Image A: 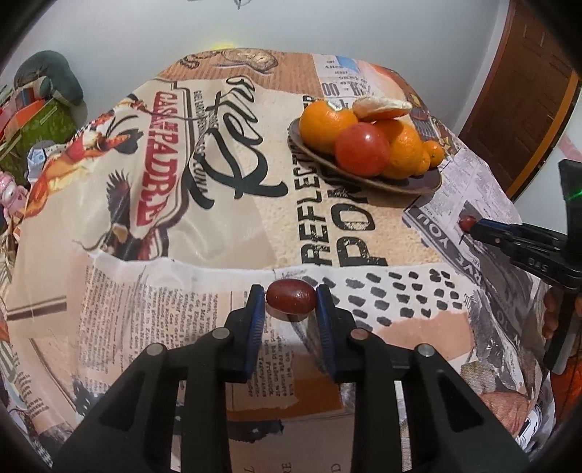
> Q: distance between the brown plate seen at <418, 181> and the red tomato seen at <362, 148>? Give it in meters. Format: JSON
{"value_m": 0.109}
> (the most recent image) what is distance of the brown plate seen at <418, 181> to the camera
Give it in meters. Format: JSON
{"value_m": 0.221}
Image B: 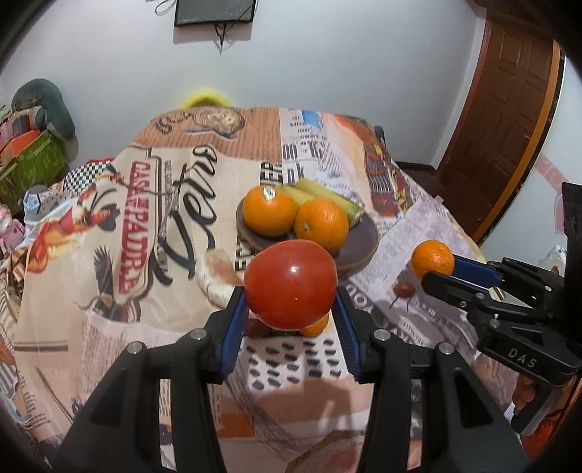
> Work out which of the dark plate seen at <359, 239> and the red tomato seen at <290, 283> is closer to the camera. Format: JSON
{"value": "red tomato"}
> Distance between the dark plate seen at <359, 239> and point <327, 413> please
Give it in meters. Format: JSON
{"value_m": 0.215}
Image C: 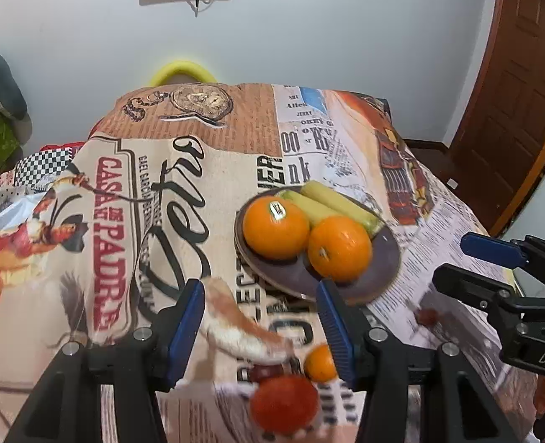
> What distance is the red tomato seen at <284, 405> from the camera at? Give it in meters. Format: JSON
{"value_m": 0.138}
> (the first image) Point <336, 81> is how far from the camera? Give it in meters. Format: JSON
{"value_m": 0.384}
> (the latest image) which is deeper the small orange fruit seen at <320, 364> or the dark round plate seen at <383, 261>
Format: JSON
{"value": "dark round plate"}
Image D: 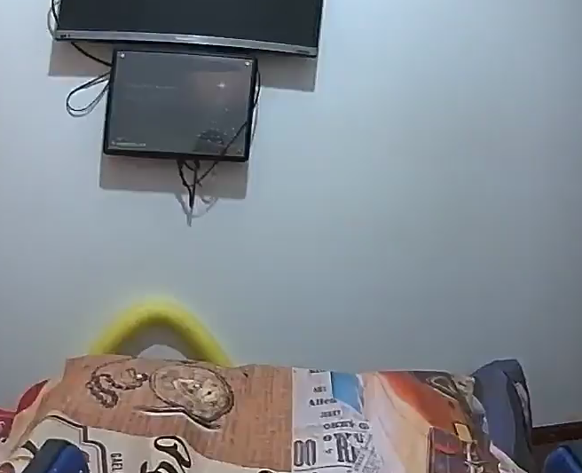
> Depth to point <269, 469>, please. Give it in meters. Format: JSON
{"value_m": 0.644}
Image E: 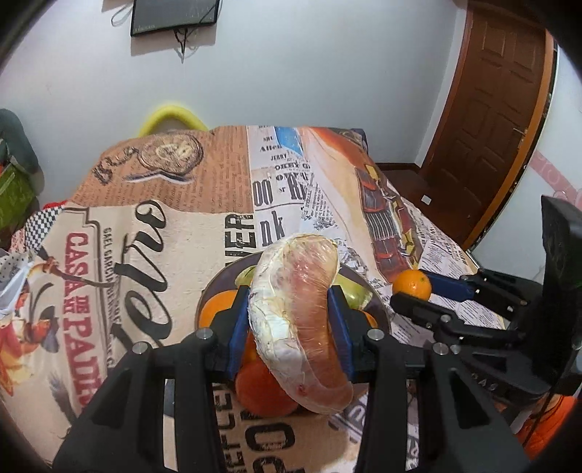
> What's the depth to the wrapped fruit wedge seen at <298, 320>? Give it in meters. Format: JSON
{"value_m": 0.102}
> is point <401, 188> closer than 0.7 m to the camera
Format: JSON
{"value": false}
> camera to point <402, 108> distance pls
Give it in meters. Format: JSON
{"value_m": 1.392}
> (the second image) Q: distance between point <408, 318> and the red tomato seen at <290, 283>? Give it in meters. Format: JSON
{"value_m": 0.202}
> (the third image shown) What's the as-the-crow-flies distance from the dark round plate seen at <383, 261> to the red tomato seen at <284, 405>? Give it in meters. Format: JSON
{"value_m": 0.193}
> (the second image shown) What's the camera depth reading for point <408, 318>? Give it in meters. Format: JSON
{"value_m": 0.225}
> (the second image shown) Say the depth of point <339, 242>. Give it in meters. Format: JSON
{"value_m": 0.239}
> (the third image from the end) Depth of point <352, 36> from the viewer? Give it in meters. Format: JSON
{"value_m": 1.065}
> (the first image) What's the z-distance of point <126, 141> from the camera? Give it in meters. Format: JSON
{"value_m": 0.177}
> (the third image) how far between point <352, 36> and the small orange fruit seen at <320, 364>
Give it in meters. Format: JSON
{"value_m": 1.462}
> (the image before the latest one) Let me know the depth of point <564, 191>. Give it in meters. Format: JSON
{"value_m": 1.740}
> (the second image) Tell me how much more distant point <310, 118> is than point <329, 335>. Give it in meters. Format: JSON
{"value_m": 0.333}
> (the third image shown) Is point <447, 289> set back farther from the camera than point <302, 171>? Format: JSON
{"value": false}
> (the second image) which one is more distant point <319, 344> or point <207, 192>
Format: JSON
{"value": "point <207, 192>"}
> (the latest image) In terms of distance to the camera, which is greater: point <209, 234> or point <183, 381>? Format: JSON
{"value": "point <209, 234>"}
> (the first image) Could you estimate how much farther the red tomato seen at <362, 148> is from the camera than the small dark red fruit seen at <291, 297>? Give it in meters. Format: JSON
{"value_m": 0.047}
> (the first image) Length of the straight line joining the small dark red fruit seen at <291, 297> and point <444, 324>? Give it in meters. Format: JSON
{"value_m": 0.123}
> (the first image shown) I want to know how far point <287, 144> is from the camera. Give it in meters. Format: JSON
{"value_m": 0.239}
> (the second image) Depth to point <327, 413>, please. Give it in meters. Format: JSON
{"value_m": 0.141}
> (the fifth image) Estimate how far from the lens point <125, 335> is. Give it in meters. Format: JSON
{"value_m": 0.153}
